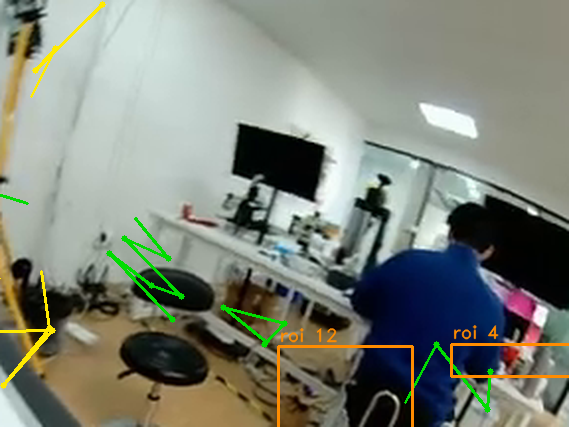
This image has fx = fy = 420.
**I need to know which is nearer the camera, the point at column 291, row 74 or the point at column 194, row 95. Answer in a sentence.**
The point at column 194, row 95 is the nearer one.

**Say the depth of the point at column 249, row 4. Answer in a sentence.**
I'd say 335 centimetres.

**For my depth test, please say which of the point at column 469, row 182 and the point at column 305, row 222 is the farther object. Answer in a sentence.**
The point at column 469, row 182 is the more distant one.

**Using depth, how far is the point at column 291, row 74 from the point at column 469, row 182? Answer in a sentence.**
That's roughly 293 centimetres.

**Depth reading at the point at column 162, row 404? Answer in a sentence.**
Its depth is about 176 centimetres.

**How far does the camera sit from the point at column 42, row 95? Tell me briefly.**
226 centimetres, roughly.

